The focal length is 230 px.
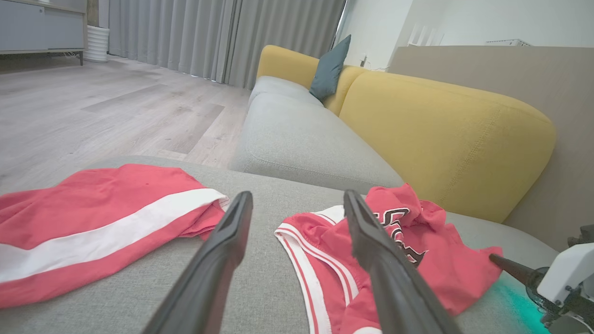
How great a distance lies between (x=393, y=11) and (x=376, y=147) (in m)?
1.480

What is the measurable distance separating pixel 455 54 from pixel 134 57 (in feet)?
12.560

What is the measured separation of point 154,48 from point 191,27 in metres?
0.607

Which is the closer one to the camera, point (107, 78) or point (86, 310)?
point (86, 310)

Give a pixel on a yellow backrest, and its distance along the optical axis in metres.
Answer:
(445, 134), 0.716 metres

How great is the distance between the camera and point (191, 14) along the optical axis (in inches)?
122.77

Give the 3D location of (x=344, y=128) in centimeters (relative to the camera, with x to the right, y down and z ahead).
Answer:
(23.6, -19.2, 117.5)

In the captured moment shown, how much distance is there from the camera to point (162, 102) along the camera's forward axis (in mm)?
1912

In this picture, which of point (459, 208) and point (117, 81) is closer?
point (459, 208)

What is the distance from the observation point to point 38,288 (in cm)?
16.4

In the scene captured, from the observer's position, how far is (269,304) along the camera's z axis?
21.5 centimetres

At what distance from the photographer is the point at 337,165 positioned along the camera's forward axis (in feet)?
2.277

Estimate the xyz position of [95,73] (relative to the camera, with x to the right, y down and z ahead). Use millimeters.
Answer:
(-1887, -882, 2138)

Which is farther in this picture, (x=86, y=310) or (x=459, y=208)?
(x=459, y=208)

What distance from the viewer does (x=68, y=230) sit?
0.214 metres

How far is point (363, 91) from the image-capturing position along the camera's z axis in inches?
54.15

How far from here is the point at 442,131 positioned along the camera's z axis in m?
0.730

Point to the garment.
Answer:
(420, 263)

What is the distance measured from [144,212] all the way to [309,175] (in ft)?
1.451
